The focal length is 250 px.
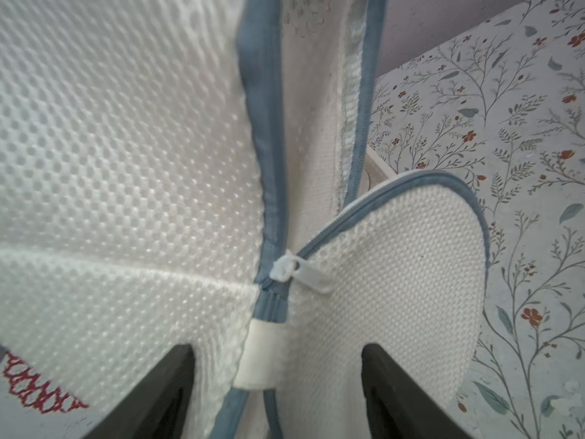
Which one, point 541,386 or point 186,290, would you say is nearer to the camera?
point 186,290

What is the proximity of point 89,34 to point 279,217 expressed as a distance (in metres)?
0.068

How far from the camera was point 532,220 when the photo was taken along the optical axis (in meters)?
0.315

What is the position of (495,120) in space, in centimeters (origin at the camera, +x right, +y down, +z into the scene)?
(31.8, -14.7, 40.2)

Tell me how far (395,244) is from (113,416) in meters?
0.122

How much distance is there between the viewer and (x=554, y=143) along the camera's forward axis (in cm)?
33.6

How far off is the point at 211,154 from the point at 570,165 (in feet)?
1.426

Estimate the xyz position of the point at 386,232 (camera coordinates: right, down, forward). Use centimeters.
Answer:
(4.4, 0.6, 11.9)

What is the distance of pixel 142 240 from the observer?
76 mm

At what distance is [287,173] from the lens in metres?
0.077

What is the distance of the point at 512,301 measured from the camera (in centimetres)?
29.2

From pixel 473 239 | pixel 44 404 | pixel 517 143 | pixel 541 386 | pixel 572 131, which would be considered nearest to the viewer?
pixel 473 239

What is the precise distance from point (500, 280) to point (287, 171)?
1.144ft

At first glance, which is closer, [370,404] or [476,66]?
[370,404]

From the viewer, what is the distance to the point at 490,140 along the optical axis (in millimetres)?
393

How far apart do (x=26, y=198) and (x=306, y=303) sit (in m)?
0.097

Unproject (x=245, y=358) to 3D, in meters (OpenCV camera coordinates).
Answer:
(-0.018, 0.048, 0.091)

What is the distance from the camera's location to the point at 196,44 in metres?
0.064

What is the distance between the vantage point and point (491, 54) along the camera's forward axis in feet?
1.522

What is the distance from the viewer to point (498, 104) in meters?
0.409

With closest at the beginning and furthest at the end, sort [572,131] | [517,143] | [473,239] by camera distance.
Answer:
[473,239] → [572,131] → [517,143]

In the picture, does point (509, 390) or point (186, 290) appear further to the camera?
point (509, 390)
